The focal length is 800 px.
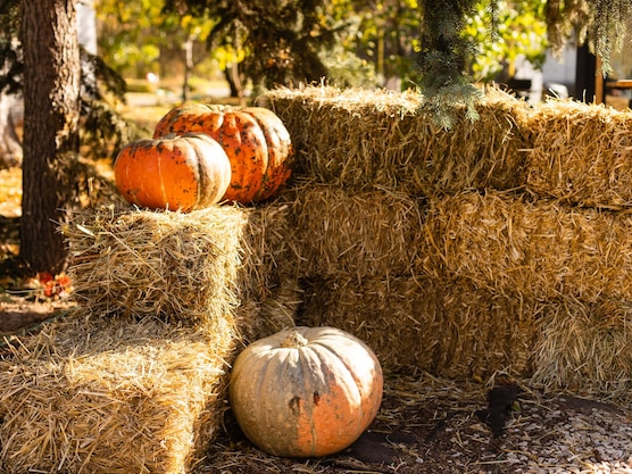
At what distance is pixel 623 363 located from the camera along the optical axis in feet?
15.8

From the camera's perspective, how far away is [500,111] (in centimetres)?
472

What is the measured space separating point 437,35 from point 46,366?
2.36m

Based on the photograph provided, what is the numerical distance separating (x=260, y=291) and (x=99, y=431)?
1.54 metres

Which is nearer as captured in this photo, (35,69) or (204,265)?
(204,265)

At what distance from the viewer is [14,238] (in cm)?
671

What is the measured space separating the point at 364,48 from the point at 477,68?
1.95 metres

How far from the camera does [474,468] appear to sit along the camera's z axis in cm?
395

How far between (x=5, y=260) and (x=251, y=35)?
2.88 meters

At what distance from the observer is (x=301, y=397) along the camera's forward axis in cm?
388

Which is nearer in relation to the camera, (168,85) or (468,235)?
(468,235)

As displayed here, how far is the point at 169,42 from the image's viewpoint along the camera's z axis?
2190 centimetres

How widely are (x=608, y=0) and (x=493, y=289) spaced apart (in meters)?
1.78

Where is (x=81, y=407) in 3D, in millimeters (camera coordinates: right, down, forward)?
(-976, 709, 3332)

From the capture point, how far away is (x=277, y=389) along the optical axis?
389 centimetres

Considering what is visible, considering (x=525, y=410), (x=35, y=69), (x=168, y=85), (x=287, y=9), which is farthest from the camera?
(x=168, y=85)

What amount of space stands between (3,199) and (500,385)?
20.1ft

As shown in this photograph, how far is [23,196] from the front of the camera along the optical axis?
20.8 feet

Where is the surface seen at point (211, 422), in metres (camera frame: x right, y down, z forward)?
(-0.51, 0.91, 3.94)

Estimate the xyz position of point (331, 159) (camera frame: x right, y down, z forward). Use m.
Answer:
(0.10, -0.49, 5.06)

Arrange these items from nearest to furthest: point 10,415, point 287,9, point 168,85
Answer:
point 10,415 < point 287,9 < point 168,85

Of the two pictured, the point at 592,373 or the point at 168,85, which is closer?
the point at 592,373

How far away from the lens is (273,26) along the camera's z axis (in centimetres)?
716
